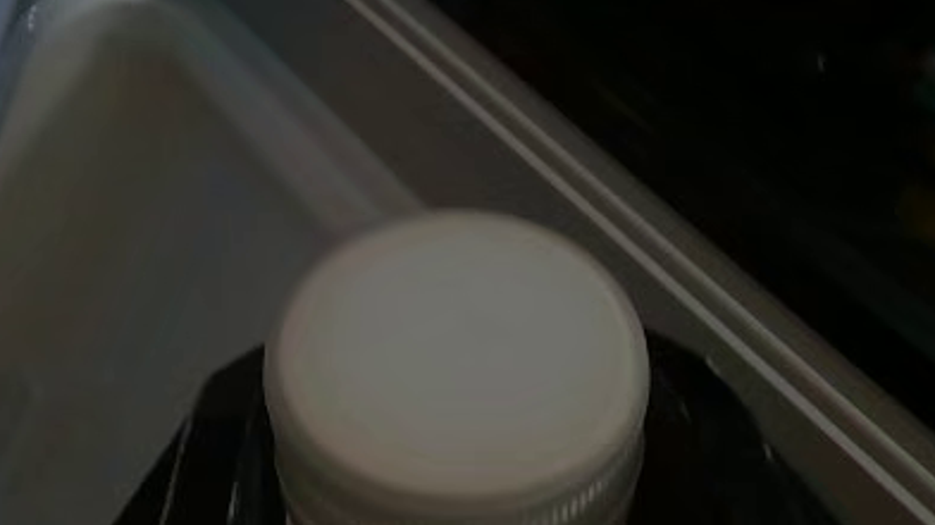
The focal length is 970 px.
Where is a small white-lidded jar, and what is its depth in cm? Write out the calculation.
Location: (459, 361)
Edge pixels: (282, 485), (635, 478)
Size in the image = sqrt((635 - 282)^2 + (485 - 478)^2) = 353 px
Real size ≈ 3.0 cm
Depth = focal length * real size / size in the image = 970 * 3.0 / 353 = 8.2 cm
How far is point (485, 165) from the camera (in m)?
0.214
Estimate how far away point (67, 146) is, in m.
0.300
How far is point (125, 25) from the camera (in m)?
0.286
